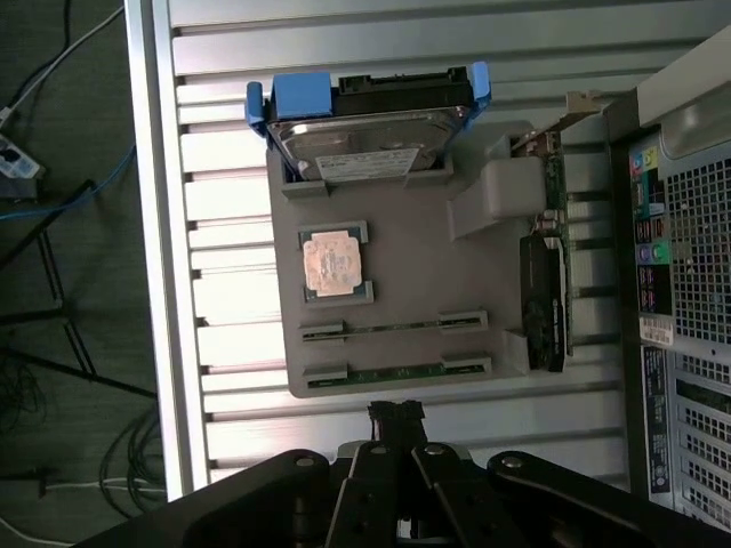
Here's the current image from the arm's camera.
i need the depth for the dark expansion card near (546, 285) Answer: approximately 11.6 inches
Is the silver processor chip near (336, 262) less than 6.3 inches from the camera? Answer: no
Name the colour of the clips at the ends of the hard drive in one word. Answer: Blue
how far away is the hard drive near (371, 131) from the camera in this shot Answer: approximately 9.1 inches
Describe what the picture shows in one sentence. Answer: A black gripper reaches over a grey tray holding computer parts on a slatted metal surface, with part of a computer case at the right.
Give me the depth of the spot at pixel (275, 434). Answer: approximately 14.7 inches
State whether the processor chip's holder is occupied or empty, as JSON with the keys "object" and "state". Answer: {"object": "processor chip's holder", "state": "occupied"}
